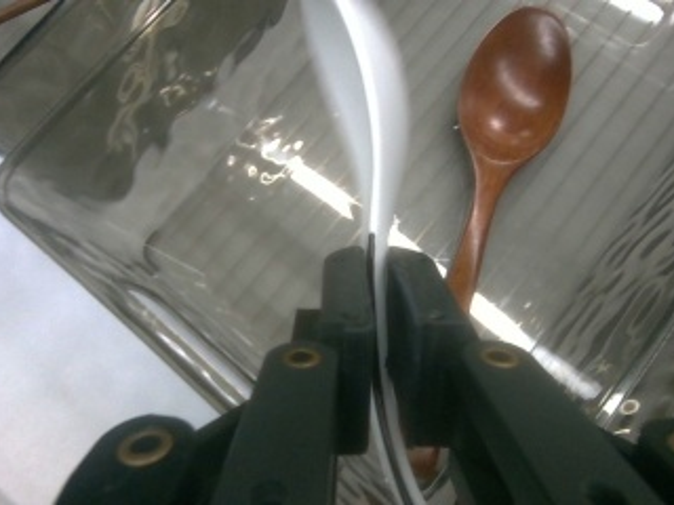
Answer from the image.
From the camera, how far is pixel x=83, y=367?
approx. 7.3 in
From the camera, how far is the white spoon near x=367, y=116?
approx. 3.3 in
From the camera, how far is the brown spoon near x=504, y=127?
approx. 6.9 in
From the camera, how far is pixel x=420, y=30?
approx. 8.1 in
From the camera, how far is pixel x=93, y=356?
approx. 7.3 in
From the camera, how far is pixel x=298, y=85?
approx. 8.1 in
